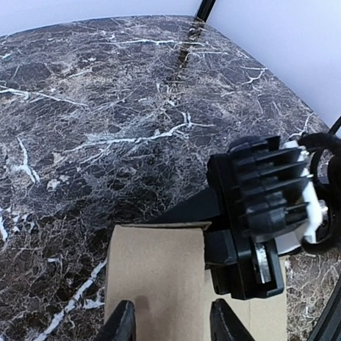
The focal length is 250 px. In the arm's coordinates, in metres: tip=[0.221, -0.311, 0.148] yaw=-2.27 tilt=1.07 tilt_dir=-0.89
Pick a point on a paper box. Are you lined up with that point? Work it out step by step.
Paper box: pixel (158, 272)
Where the gripper would land, going straight down: (161, 315)
Error right in the picture ≈ -0.002 m
Error up in the picture ≈ 0.022 m
Picture right, in the arm's axes = (cos(yaw), sin(yaw)) = (cos(-2.27), sin(-2.27)) = (-0.644, -0.765)
Picture up, in the arm's axes = (-sin(yaw), cos(yaw)) = (0.765, -0.644)
Move = error right × picture right + error up × picture up = -0.002 × (-0.644, -0.765) + 0.022 × (0.765, -0.644) = (0.018, -0.013) m
New position = tip + move = (0.221, -0.311) + (0.018, -0.013) = (0.239, -0.324) m
Length of the move = √(0.018² + (-0.013)²) = 0.022 m
Lined up (within 0.02 m)? 0.022 ≥ 0.02, so no
